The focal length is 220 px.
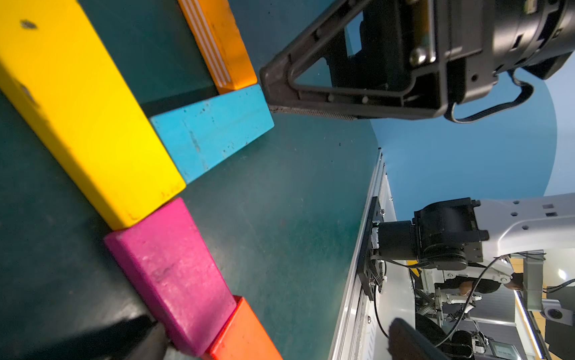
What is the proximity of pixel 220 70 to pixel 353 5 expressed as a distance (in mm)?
74

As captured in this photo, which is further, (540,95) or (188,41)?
(540,95)

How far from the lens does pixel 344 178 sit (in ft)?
1.060

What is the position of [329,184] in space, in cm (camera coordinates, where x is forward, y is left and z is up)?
(27.2, -4.9, -0.6)

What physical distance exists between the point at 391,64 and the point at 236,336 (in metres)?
0.143

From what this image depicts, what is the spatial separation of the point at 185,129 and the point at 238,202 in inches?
2.16

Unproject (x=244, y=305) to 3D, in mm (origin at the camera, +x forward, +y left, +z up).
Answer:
(115, 23, -62)

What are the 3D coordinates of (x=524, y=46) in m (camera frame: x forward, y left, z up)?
(0.125, -0.122, 0.064)

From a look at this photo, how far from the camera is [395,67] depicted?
10.6 cm

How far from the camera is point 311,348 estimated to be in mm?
189

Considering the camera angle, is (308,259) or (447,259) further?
(447,259)

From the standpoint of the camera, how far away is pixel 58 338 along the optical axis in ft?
0.212

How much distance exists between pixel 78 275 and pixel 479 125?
0.664m

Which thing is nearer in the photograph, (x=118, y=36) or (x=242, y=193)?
(x=118, y=36)

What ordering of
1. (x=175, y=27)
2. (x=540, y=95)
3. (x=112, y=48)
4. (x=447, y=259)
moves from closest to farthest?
(x=112, y=48), (x=175, y=27), (x=447, y=259), (x=540, y=95)

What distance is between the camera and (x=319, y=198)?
0.794 feet

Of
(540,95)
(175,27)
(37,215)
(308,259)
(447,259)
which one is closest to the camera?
(37,215)

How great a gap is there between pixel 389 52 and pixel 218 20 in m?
0.093

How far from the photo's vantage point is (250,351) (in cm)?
11.5

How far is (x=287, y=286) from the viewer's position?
6.78 inches

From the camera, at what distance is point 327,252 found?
0.242 metres

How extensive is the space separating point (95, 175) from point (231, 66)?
0.092m

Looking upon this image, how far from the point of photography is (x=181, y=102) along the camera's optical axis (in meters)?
0.116
